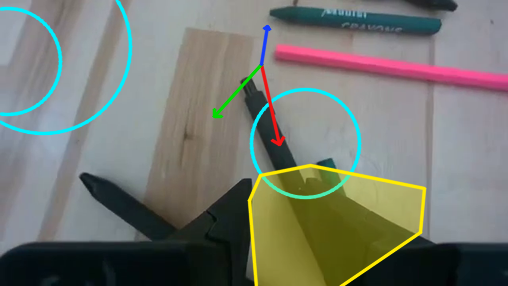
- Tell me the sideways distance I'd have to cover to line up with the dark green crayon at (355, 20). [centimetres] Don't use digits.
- Four centimetres to the right
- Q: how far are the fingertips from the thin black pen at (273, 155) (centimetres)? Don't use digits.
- Two centimetres
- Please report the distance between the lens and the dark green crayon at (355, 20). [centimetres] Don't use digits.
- Thirteen centimetres
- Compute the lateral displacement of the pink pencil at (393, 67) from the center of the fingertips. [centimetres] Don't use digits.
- Six centimetres to the right
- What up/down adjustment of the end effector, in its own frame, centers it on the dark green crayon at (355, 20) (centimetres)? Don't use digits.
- Seven centimetres up
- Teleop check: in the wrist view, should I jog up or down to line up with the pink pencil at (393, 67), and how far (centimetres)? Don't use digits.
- Five centimetres up
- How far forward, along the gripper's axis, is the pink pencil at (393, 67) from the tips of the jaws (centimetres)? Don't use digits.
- Four centimetres
